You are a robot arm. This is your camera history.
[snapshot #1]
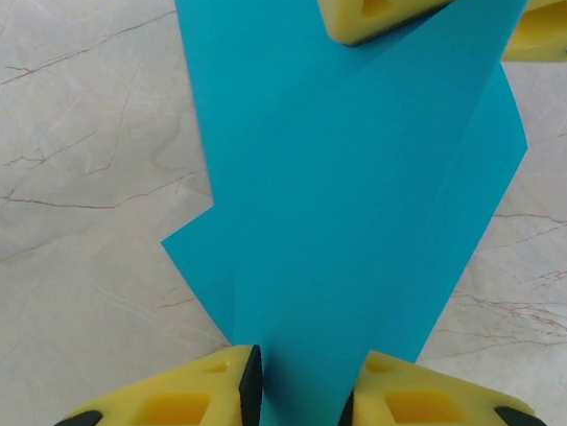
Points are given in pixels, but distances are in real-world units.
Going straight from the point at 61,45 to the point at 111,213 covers 5.7 cm.
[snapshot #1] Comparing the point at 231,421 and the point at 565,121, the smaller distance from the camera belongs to the point at 231,421.
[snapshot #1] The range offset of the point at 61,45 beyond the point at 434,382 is 5.7 cm.
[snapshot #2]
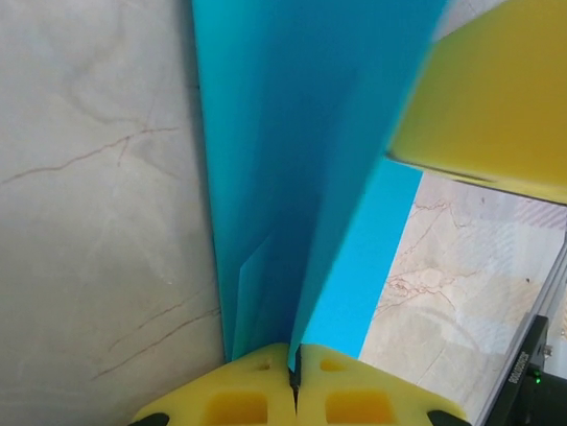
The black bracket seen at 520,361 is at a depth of 34.1 cm.
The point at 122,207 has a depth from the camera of 6.3 cm.
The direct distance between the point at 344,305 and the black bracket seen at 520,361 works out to 31.1 cm.
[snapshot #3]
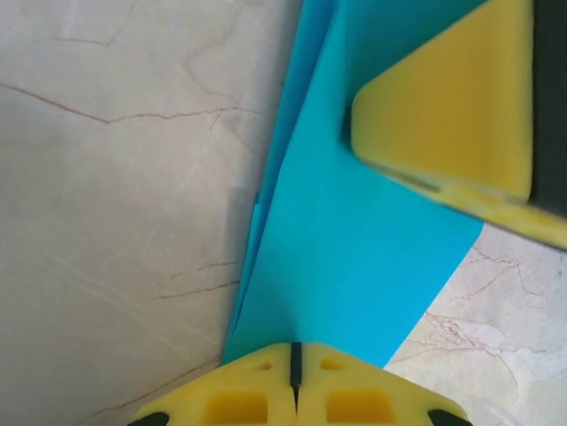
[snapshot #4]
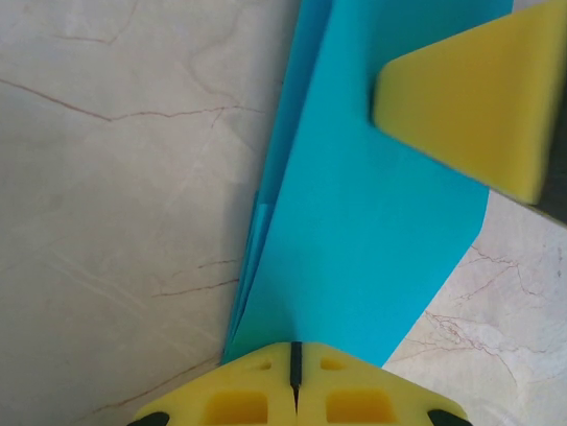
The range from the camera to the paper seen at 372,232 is 10.4 cm.
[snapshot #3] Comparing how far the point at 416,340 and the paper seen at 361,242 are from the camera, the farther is the point at 416,340.
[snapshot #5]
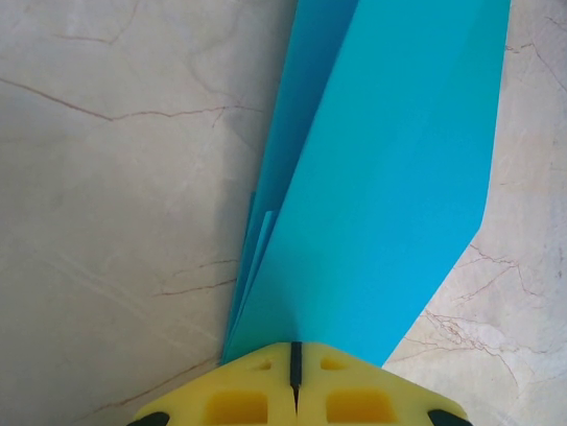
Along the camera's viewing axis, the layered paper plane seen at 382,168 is 10.3 cm out.
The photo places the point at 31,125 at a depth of 6.1 cm.
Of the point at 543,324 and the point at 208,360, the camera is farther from the point at 543,324.
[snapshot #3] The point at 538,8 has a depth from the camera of 6.2 cm.
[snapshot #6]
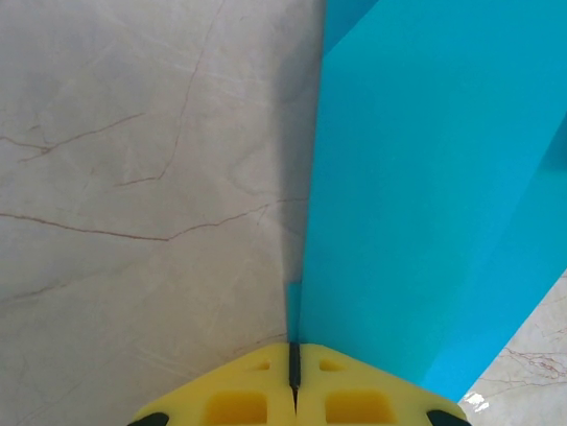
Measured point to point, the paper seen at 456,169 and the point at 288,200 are 3.5 cm apart.
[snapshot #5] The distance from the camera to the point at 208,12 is 7.5 cm.
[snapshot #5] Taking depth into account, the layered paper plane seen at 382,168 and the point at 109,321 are 7.0 cm apart.
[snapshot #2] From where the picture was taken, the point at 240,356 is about 8.4 cm away.
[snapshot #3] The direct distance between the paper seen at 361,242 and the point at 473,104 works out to 4.5 cm.
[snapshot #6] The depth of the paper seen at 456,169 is 8.2 cm.
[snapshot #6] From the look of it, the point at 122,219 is 7.6 cm from the camera.
